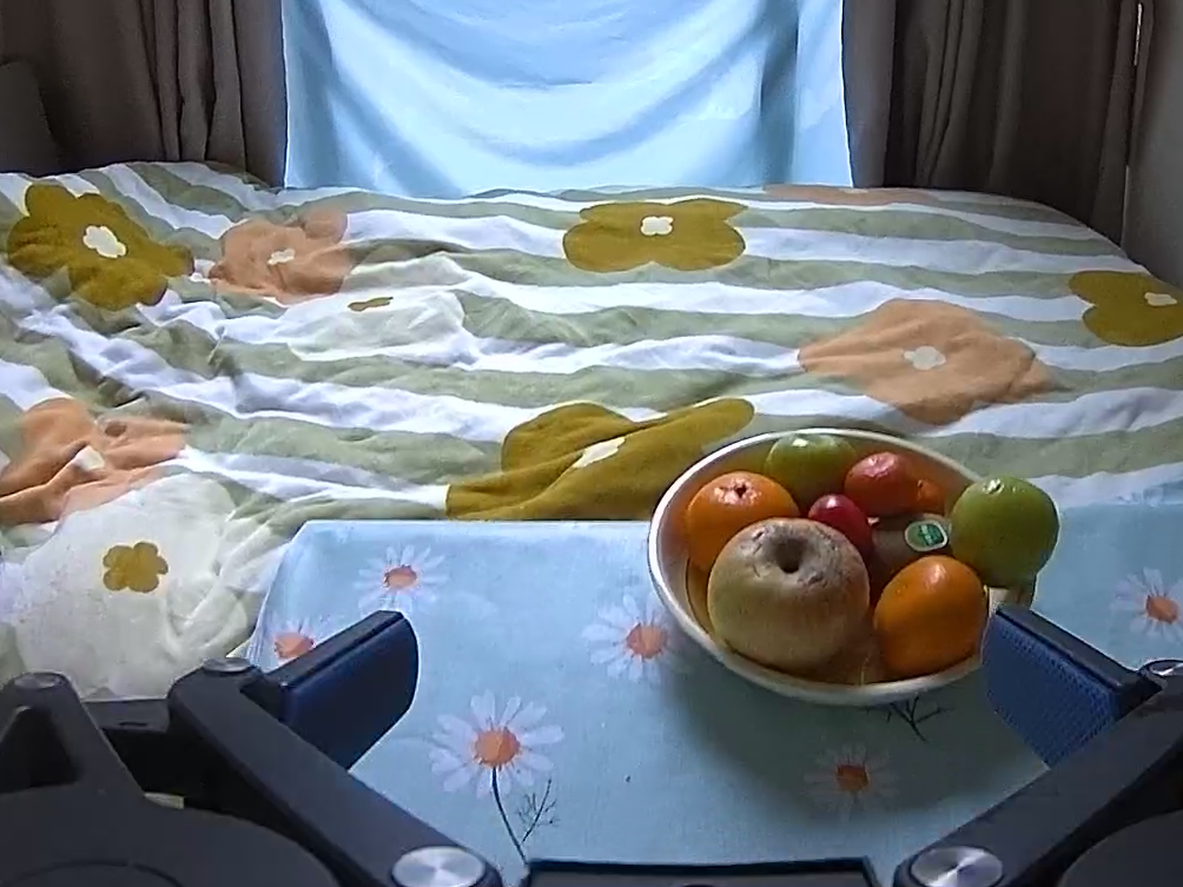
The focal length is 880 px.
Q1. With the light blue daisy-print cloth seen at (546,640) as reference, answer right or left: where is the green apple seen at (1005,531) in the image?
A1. right

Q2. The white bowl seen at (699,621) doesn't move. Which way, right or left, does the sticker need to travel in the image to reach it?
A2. left

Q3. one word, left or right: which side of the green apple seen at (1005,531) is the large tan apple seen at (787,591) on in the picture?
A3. left

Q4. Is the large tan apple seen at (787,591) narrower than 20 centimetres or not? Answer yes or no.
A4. yes

